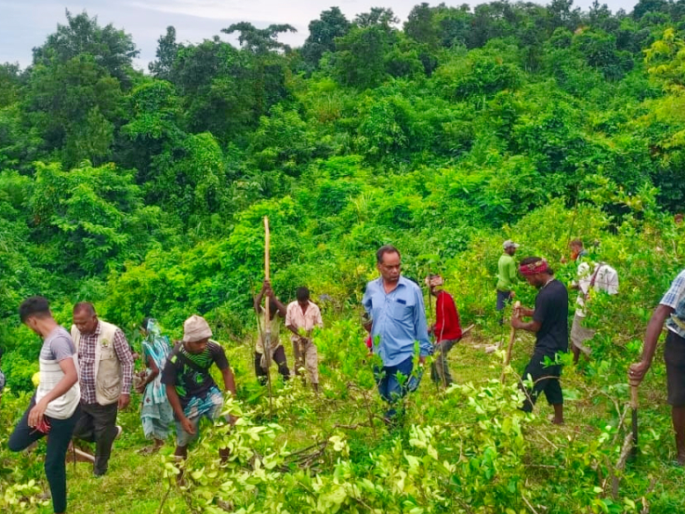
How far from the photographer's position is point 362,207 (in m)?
17.0

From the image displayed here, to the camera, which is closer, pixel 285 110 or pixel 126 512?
pixel 126 512

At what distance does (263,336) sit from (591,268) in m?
3.00

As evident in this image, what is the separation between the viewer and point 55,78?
22.2 meters

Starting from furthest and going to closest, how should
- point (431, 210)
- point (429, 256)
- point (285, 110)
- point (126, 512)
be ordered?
point (285, 110) > point (431, 210) > point (429, 256) > point (126, 512)

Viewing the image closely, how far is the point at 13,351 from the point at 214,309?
169 inches

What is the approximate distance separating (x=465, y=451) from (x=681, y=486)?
1.33 meters

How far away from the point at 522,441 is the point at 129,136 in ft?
67.5

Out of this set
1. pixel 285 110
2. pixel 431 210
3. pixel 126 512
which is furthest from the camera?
pixel 285 110

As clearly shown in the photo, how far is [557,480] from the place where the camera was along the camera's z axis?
3.74 meters

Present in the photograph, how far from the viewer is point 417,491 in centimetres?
313

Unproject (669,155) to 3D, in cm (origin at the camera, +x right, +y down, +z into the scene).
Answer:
(819, -256, 1742)

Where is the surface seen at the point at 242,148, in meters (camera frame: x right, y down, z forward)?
(-3.49, -3.78, 23.59)

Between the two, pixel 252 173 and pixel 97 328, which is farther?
pixel 252 173

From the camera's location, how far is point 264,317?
21.3ft

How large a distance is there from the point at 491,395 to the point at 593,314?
2539 millimetres

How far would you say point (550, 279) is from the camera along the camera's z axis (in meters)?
5.13

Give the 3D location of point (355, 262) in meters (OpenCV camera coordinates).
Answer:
(0.23, 0.09, 12.36)

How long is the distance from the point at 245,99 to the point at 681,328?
856 inches

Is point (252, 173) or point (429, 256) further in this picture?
point (252, 173)

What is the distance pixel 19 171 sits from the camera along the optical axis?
22.6 m

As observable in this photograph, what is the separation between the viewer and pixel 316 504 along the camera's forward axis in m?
3.09

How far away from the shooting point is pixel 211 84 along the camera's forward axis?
2344cm
